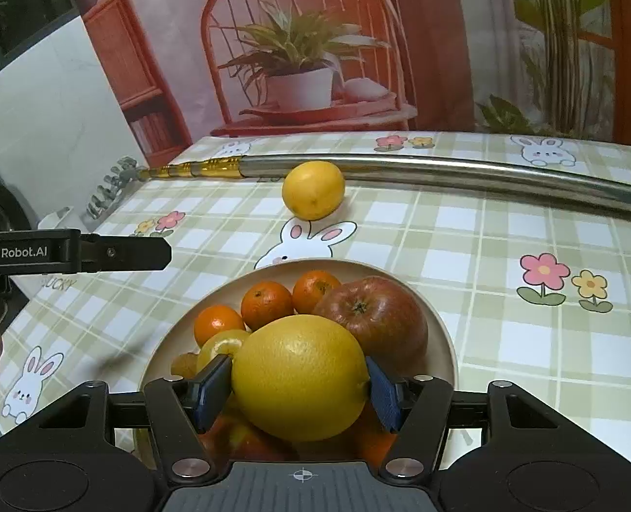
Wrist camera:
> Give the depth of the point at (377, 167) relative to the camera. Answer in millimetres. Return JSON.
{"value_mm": 372}
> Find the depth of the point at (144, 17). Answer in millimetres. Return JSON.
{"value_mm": 634}
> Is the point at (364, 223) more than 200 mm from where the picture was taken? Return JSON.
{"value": true}
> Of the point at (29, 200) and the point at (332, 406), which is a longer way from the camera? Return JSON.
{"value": "point at (29, 200)"}
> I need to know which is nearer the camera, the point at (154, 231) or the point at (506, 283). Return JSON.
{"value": "point at (506, 283)"}
